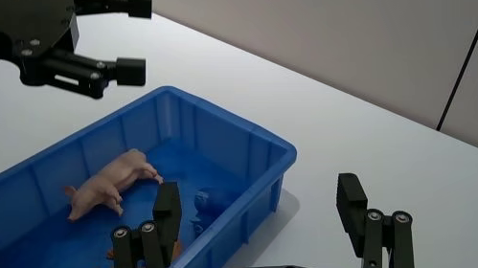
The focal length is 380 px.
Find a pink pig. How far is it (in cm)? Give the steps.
Location: (102, 189)
Edges: (99, 172), (122, 211)
Size in the image = √((122 - 99)² + (211 - 172)²) = 45 px
True size ≈ 4.4 cm
Depth = focal length · true size / size in the image = 380 · 4.4 / 45 = 37.2 cm
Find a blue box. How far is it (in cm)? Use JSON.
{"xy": [22, 260], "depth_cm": 31.6}
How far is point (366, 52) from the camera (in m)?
0.532
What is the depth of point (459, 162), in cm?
45.0
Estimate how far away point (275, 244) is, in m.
0.346
